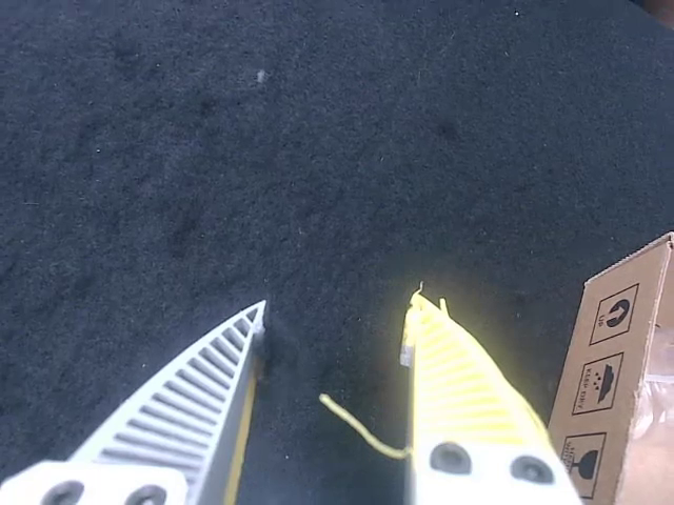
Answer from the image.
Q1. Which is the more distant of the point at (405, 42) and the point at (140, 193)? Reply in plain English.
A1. Of the point at (405, 42) and the point at (140, 193), the more distant from the viewpoint is the point at (405, 42).

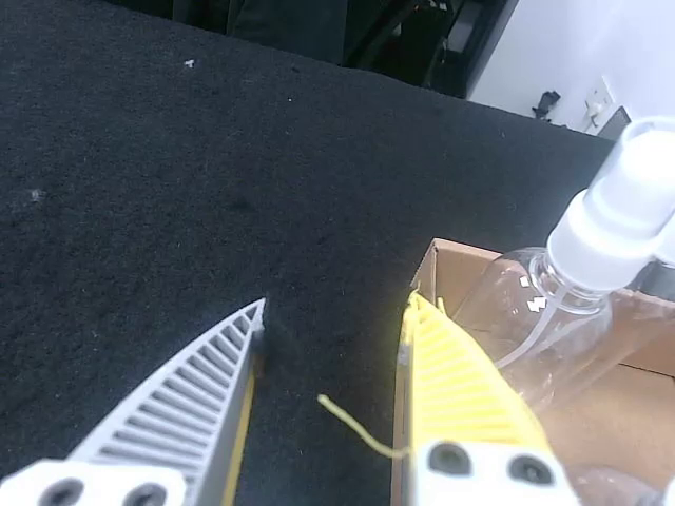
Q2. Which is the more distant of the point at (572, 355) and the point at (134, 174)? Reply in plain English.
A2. Of the point at (572, 355) and the point at (134, 174), the more distant from the viewpoint is the point at (134, 174).

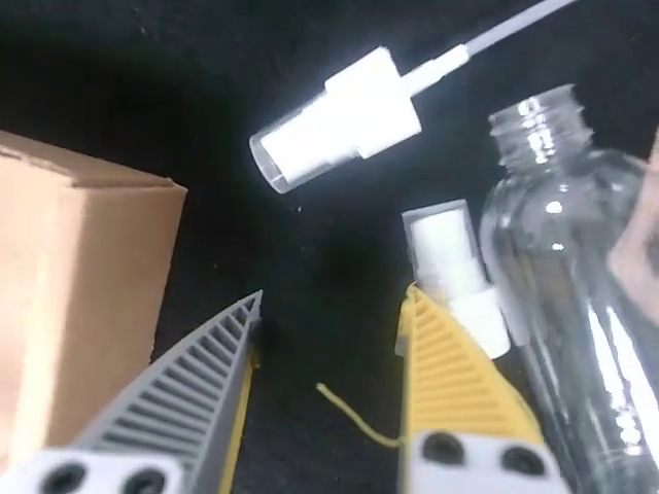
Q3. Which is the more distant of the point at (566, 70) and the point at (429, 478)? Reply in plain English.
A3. Of the point at (566, 70) and the point at (429, 478), the more distant from the viewpoint is the point at (566, 70).

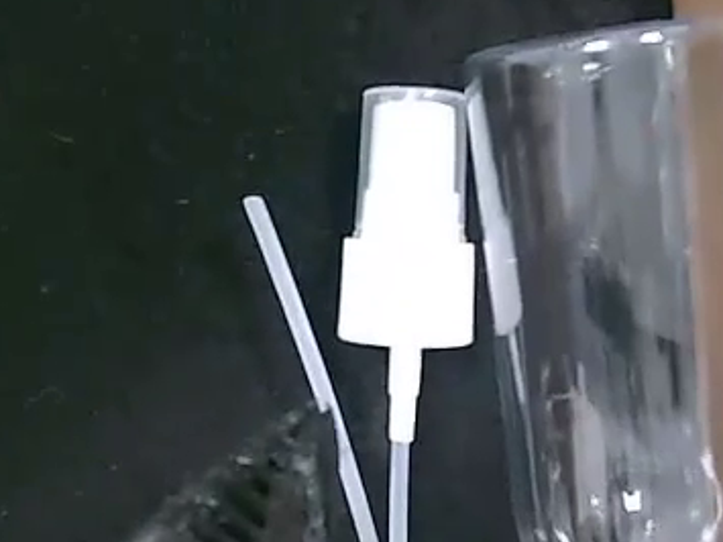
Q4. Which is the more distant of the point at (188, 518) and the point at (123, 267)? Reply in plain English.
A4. Of the point at (188, 518) and the point at (123, 267), the more distant from the viewpoint is the point at (123, 267).

